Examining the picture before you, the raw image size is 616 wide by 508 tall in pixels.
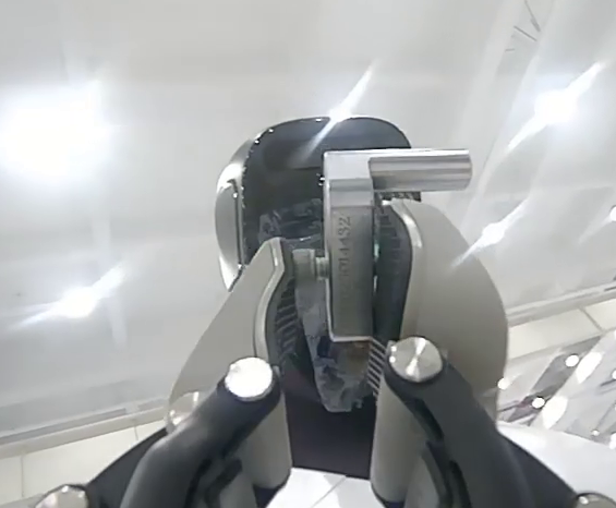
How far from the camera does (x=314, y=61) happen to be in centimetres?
385.9

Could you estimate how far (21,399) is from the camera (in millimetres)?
5030

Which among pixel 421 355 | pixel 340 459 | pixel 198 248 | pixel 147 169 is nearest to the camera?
pixel 421 355

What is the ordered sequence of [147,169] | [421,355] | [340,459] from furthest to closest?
[147,169]
[340,459]
[421,355]

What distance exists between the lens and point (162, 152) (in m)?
4.01

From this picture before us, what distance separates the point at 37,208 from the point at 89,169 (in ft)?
1.78

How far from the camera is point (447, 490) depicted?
0.07 metres

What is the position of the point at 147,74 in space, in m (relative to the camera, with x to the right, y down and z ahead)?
(-1.093, -1.275, 3.694)

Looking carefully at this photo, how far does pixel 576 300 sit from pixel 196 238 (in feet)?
14.18

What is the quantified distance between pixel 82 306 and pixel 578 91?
469.8 centimetres

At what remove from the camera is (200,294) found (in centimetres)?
478.7

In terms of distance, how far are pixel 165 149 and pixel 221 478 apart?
4140 mm

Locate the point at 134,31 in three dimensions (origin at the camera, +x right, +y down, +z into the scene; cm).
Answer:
(-113.7, -151.5, 351.3)

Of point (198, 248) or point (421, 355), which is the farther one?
point (198, 248)

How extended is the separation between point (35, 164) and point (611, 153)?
505.7cm

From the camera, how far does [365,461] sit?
334mm

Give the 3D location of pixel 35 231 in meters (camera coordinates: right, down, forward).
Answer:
(-2.121, -0.178, 4.157)

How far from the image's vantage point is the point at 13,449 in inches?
192.71

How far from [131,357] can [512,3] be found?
444.4cm

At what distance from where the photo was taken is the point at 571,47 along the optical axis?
4.17 meters

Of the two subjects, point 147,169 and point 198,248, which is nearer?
point 147,169

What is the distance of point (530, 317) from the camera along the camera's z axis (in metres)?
5.87
